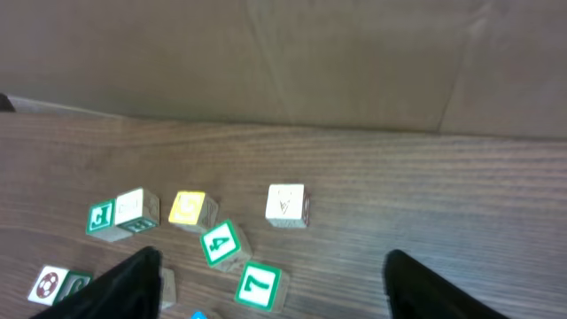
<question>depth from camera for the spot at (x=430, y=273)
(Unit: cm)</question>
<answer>~7.5 centimetres.</answer>
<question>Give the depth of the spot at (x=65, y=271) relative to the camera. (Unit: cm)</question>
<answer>~26.0 centimetres.</answer>
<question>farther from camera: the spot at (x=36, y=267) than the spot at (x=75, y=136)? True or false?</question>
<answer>False.</answer>
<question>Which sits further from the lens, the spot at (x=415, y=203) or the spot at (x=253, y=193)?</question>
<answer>The spot at (x=253, y=193).</answer>
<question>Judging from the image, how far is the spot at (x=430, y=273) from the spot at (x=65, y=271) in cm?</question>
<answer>~30.9 centimetres.</answer>
